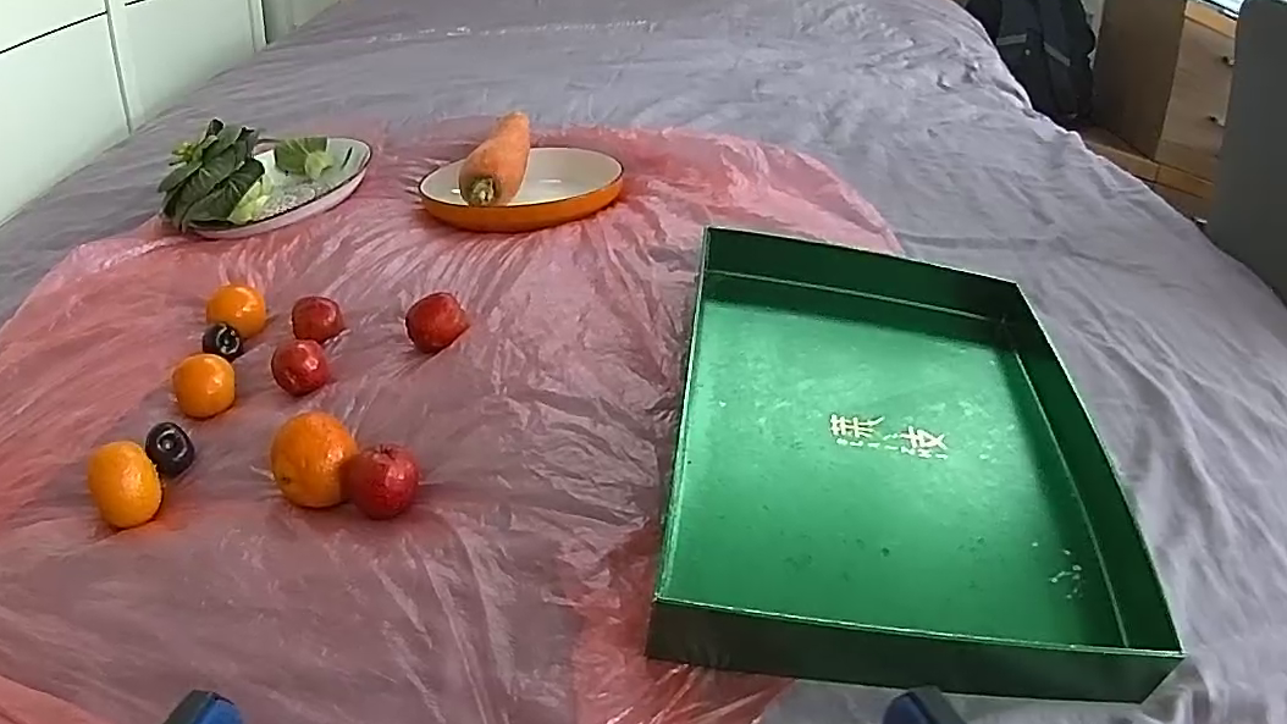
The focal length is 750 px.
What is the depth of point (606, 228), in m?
0.519
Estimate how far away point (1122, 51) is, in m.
1.224
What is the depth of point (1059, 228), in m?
0.563
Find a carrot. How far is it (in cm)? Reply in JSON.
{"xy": [495, 172], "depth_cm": 54.4}
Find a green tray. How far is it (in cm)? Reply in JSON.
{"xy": [894, 497], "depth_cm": 32.1}
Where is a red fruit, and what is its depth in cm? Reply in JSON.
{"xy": [434, 320], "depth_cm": 40.5}
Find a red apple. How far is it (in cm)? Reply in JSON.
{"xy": [379, 475], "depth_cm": 32.0}
